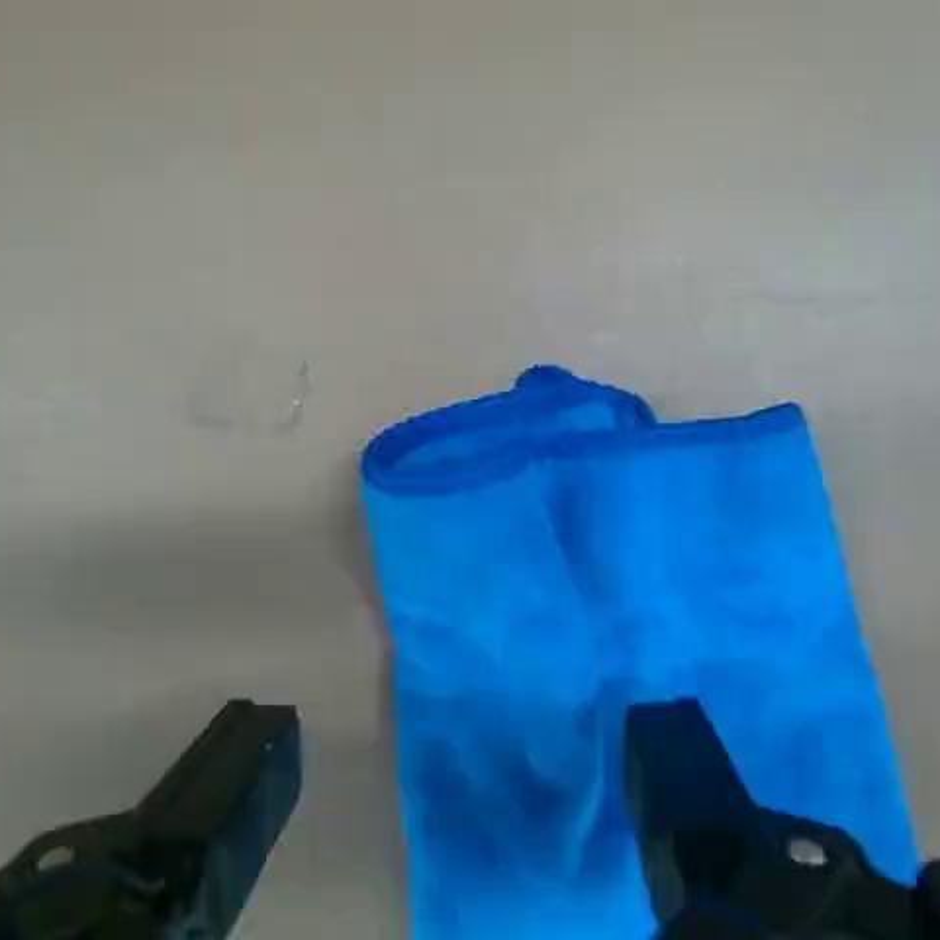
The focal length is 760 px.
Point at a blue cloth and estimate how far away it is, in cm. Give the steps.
Pixel: (627, 647)
Edges: (394, 675), (859, 623)
Span in the image = √((859 - 394)² + (675 - 623)²) = 468 px
Actual span ≈ 11.6 cm
Distance from the camera = focal length · actual span / span in the image = 760 · 11.6 / 468 = 18.8 cm
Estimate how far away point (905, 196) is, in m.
0.20
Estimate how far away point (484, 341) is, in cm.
19.9
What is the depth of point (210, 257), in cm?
19.6
